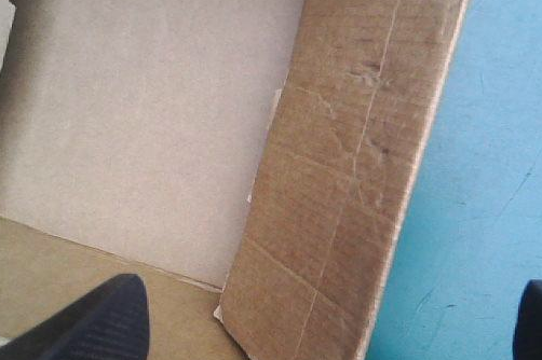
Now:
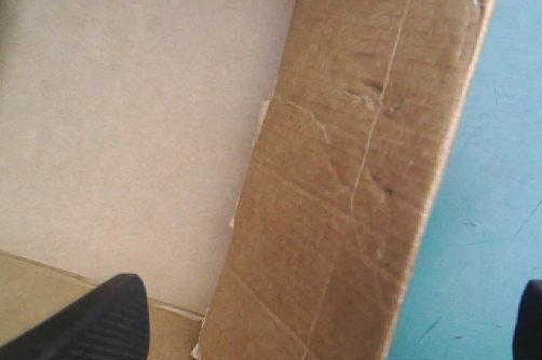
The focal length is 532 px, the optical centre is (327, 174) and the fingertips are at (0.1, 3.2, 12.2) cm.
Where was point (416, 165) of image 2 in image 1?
[407, 127]
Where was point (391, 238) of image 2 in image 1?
[387, 189]
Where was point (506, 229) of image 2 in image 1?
[493, 206]
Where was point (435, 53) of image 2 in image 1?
[423, 33]
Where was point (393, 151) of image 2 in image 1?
[389, 118]
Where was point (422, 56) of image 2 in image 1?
[412, 37]
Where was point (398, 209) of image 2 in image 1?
[393, 165]
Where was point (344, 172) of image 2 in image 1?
[347, 141]
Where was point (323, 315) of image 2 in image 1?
[330, 261]
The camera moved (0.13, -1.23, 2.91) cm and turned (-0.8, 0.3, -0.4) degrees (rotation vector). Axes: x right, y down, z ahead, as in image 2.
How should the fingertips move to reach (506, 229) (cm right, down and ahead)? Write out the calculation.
In image 1: (493, 206)
Lens distortion: small
With the camera's turn undone = (493, 206) rotated by (0.8, -0.3, 0.4) degrees = (490, 200)
Shift in y = 200 − 229 = -29 px
Pixels from centre = 200 − 174 = 26 px
Depth = (focal length × move down − pixels from centre × move ahead) ÷ shift = (532 × (-1.23) − 26 × 2.91) ÷ (-29) = (-654.36 − 75.66) ÷ (-29) = -730.02 ÷ (-29) = 25.2 cm
Right of the camera = (x − centre x) × depth ÷ focal length = (506 − 327) × 25.2 ÷ 532 = 8.5 cm
Down from the camera = (y − centre y) × depth ÷ focal length = (229 − 174) × 25.2 ÷ 532 = 2.6 cm
From the fingertips = (right, down, depth) − fingertips = (8.5, 2.6, 25.2) − (0.1, 3.2, 12.2) = (8.4, -0.6, 13.0) cm
Would closing now pinch that exact spot? no
